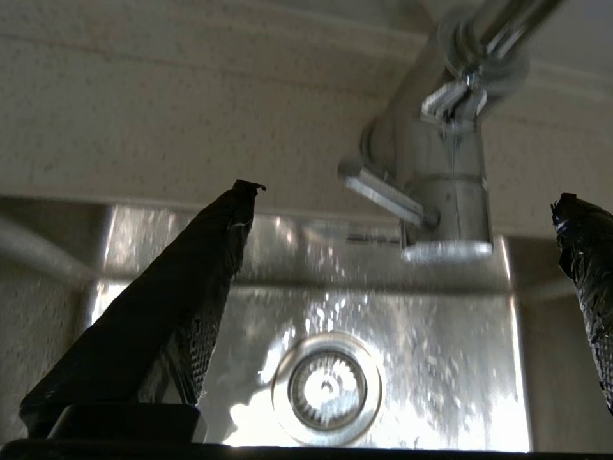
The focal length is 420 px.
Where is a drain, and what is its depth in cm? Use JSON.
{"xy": [327, 390], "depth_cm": 43.1}
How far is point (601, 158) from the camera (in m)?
0.324
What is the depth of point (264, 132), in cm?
25.0
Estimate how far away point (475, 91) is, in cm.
17.6
